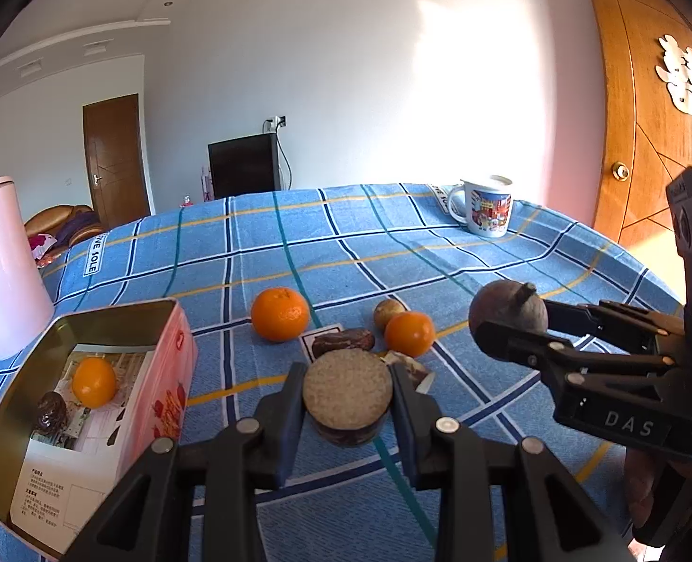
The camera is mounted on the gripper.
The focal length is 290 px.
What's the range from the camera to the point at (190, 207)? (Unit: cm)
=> Looks like 40.6cm.
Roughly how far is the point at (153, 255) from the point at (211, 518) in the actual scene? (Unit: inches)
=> The distance is about 15.9in.
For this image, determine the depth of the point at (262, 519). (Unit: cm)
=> Its depth is about 9.7cm.
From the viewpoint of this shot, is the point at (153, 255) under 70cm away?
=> Yes
